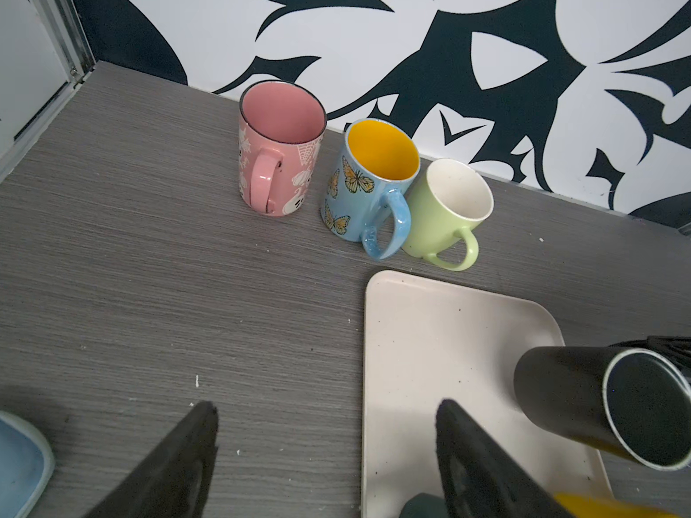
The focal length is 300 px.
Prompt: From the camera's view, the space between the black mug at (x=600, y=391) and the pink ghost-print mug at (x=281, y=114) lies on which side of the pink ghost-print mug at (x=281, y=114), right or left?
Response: Right

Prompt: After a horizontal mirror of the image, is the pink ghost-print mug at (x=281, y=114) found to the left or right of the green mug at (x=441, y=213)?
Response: Right

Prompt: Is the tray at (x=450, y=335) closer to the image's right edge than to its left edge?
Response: Yes

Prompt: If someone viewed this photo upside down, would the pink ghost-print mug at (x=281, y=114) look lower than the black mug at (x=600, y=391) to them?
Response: Yes

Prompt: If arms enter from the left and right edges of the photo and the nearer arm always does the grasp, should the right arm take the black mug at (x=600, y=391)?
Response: Yes

